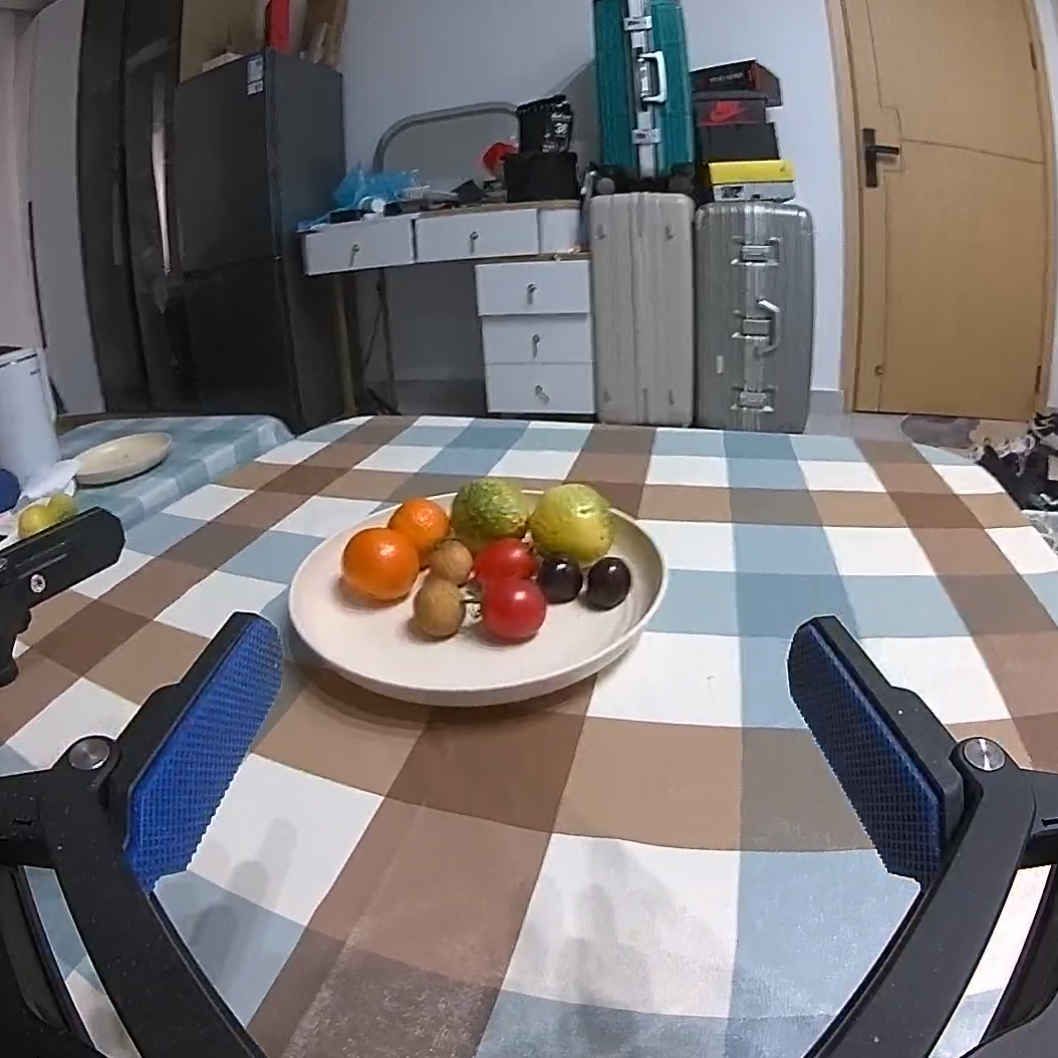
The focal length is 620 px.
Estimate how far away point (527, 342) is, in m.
1.824
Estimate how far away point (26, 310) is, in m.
2.319
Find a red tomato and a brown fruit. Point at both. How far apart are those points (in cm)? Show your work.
Red tomato: pixel (515, 607), depth ~ 27.8 cm
Brown fruit: pixel (437, 607), depth ~ 28.2 cm
Difference across the image ~ 3.7 cm
Depth difference = 28.2 - 27.8 = 0.4 cm
Distance = sqrt(difference across the image**2 + depth difference**2) = sqrt(3.7**2 + 0.4**2) = 3.7 cm
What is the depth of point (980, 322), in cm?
183.2
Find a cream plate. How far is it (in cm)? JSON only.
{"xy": [369, 643], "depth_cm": 28.5}
